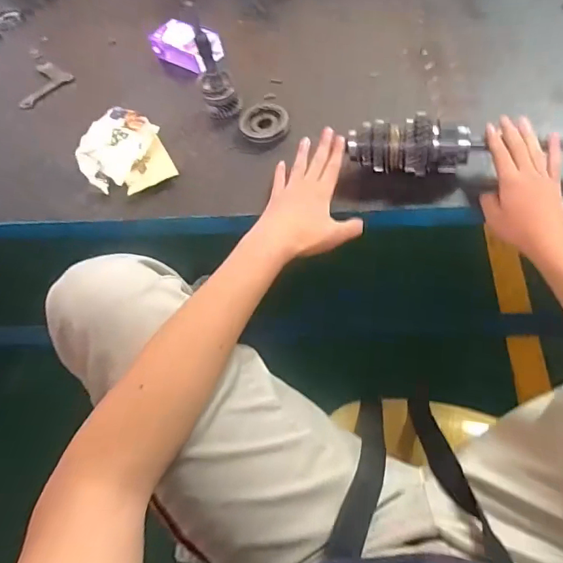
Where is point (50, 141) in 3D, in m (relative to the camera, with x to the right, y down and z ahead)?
(-0.367, -0.228, 0.726)

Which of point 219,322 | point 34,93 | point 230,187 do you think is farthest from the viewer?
point 34,93

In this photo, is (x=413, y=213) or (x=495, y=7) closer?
(x=413, y=213)

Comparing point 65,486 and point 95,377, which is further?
point 95,377

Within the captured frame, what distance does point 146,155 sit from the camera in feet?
2.06

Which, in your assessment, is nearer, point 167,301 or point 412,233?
point 167,301

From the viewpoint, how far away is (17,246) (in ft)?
4.18

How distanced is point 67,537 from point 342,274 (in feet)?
1.96

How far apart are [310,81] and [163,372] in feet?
2.02

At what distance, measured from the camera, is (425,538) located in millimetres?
426

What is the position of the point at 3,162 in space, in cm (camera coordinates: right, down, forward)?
(-43.0, -19.2, 72.4)

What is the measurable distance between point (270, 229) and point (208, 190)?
16.0 cm

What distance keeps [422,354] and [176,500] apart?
501 mm

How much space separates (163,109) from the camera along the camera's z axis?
0.69 meters

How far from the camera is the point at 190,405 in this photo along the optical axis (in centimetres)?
40.5

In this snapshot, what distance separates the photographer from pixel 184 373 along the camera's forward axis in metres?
0.40

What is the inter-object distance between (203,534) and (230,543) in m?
0.03

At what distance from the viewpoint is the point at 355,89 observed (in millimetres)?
796

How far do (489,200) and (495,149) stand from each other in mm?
60

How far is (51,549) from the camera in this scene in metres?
0.33

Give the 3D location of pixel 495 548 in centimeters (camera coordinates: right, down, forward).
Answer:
(18.9, 23.0, 40.7)

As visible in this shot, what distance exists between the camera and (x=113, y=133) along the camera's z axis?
0.61 meters

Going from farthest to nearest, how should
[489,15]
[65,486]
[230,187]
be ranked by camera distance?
[489,15], [230,187], [65,486]
